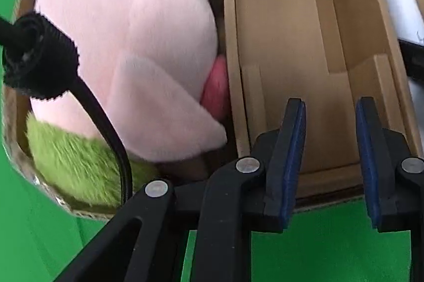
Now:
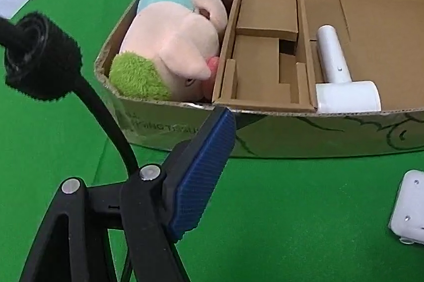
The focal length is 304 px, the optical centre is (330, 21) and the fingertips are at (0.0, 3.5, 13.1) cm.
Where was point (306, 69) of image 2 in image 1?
[390, 63]
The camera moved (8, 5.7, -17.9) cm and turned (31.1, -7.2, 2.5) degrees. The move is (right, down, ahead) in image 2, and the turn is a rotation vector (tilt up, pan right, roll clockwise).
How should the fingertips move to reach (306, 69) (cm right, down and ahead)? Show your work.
Match in image 1: (390, 63)
Lens distortion: small
Without the rotation = (390, 63) rotated by (-31.1, 7.2, -2.5) degrees = (462, 269)
Shift in y = 269 - 69 = 200 px
Pixels from centre = 269 - 21 = 248 px
Depth = (focal length · move down - pixels from centre · move ahead) / shift = (304 · 5.7 - 248 · (-17.9)) / 200 = (1732.8 - (-4439.2)) / 200 = 6172 / 200 = 30.9 cm
Right of the camera = (x - centre x) · depth / focal length = (306 - 330) · 30.9 / 304 = -2.4 cm
Down from the camera = (y - centre y) · depth / focal length = (69 - 21) · 30.9 / 304 = 4.9 cm
From the fingertips = (right, down, depth) - fingertips = (-2.4, 4.9, 30.9) - (0.0, 3.5, 13.1) = (-2.4, 1.4, 17.8) cm
Between the fingers? no
